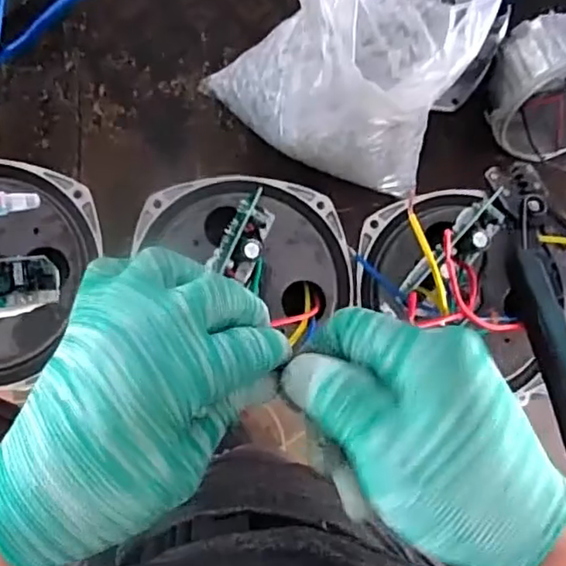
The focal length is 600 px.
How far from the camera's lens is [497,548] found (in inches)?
9.03

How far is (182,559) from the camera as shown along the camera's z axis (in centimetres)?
33.1

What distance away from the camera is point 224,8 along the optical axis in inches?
24.78

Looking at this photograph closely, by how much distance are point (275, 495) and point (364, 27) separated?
1.354ft

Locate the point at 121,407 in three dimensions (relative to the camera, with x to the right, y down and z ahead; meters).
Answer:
(-0.064, 0.049, 0.227)

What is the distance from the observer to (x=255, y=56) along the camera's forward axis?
0.580 metres

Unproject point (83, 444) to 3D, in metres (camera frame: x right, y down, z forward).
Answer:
(-0.080, 0.064, 0.229)

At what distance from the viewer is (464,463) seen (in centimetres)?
22.7

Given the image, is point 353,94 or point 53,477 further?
point 353,94

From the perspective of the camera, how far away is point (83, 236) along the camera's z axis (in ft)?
1.136

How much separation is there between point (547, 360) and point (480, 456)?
0.443 ft

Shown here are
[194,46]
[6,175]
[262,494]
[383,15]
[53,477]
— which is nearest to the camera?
[53,477]

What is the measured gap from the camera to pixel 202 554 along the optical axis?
0.334 meters

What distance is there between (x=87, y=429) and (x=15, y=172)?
190mm

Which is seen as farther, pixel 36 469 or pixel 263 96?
pixel 263 96

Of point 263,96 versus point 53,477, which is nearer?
point 53,477

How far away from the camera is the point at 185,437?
252 mm

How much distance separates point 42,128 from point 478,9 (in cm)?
40.0

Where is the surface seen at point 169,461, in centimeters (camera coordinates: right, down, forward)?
(-4.7, 7.5, 24.3)

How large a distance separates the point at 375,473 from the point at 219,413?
0.072 metres

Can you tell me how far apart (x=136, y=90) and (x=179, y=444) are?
17.95 inches

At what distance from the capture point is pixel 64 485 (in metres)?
0.228

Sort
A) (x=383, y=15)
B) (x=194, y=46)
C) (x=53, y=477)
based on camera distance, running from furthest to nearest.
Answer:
(x=194, y=46) → (x=383, y=15) → (x=53, y=477)
